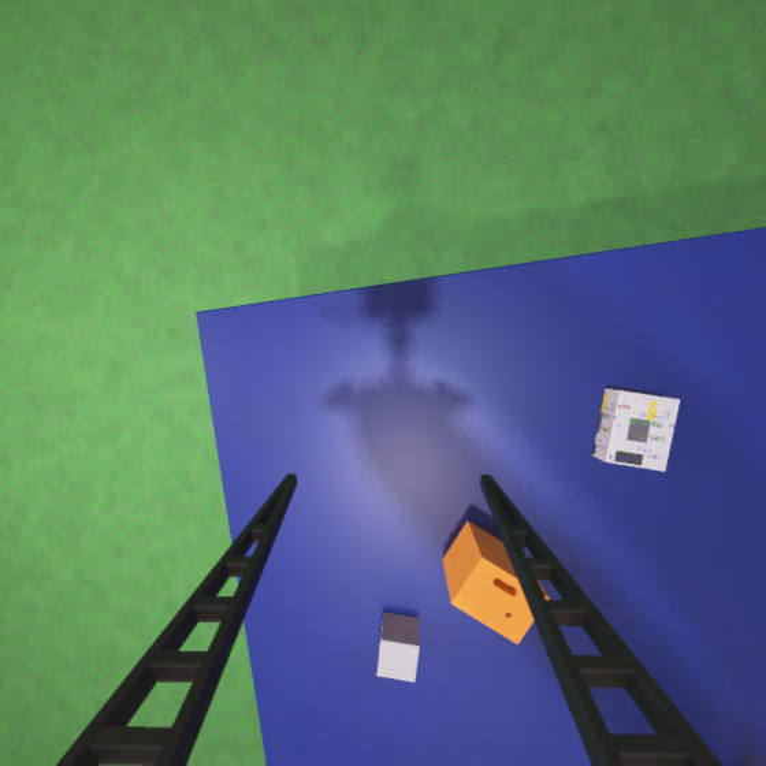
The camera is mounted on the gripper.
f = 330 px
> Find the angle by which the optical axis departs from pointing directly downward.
About 5 deg
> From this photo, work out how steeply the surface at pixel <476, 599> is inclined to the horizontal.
About 0 deg
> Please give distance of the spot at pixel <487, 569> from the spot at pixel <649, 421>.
About 7 inches
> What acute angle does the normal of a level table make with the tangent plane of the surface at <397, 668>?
About 90 deg
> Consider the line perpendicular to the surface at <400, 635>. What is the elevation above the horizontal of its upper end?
About 1 deg
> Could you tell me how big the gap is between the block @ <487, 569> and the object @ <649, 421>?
About 5 inches
